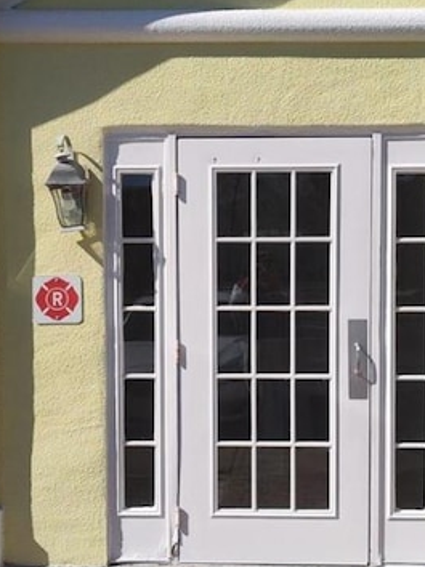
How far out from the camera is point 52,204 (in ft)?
18.8

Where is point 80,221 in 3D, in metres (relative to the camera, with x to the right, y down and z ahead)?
(-0.75, -0.35, 5.66)

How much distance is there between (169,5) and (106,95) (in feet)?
2.04

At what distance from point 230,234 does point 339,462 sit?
4.81ft

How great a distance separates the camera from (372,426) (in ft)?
18.5

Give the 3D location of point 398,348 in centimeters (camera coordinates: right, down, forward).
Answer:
(109, 38, 569)

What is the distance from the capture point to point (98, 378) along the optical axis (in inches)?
225

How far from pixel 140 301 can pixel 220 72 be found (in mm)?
1401

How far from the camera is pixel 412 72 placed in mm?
5598

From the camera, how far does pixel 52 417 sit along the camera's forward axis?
5742 millimetres

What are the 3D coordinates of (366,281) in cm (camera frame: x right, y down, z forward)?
(89, -1, 563)

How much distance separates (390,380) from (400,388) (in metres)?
0.08

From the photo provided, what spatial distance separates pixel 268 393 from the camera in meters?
5.70

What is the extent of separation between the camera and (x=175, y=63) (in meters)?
5.67

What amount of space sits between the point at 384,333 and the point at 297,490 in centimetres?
105

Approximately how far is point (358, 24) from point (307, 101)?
508mm

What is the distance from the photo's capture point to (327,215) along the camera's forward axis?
5655mm

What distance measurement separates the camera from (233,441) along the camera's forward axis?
5.70 meters
